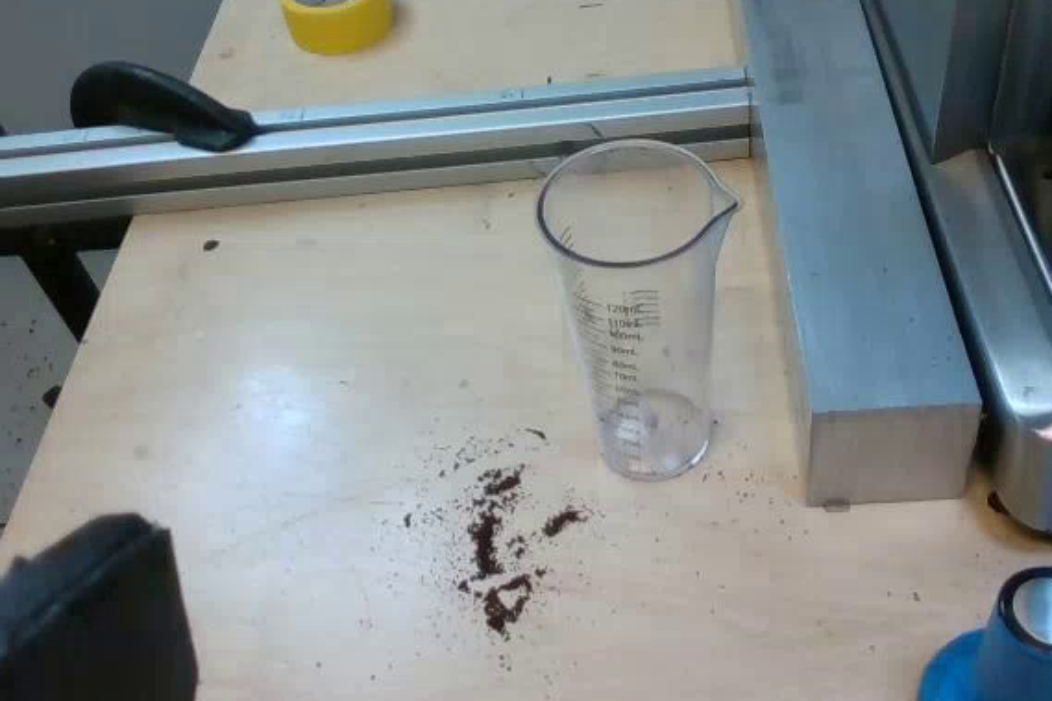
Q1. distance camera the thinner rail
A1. 49.5 centimeters

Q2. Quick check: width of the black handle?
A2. 2.7 centimeters

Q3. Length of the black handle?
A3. 9.2 centimeters

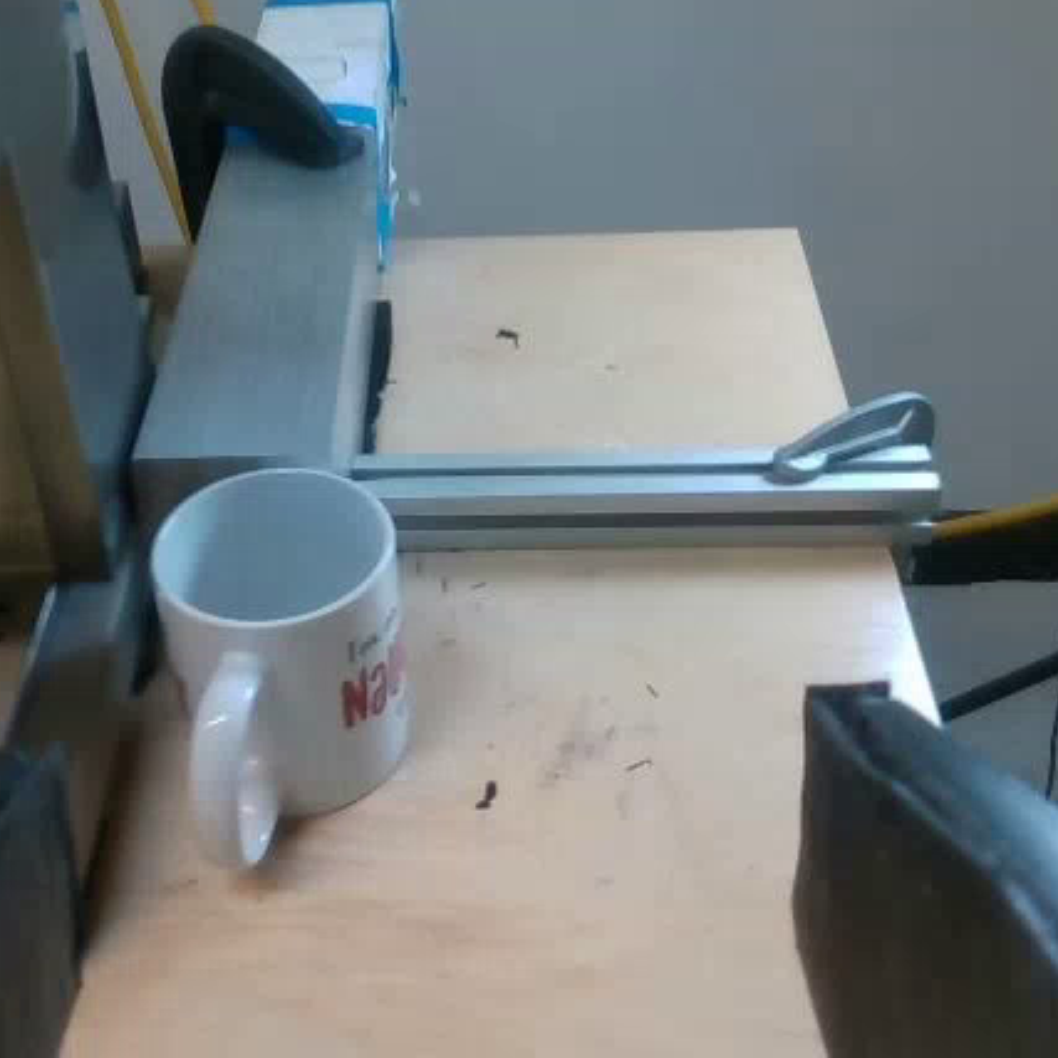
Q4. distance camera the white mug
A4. 48.0 centimeters

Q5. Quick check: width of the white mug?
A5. 7.4 centimeters

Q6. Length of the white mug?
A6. 12.2 centimeters

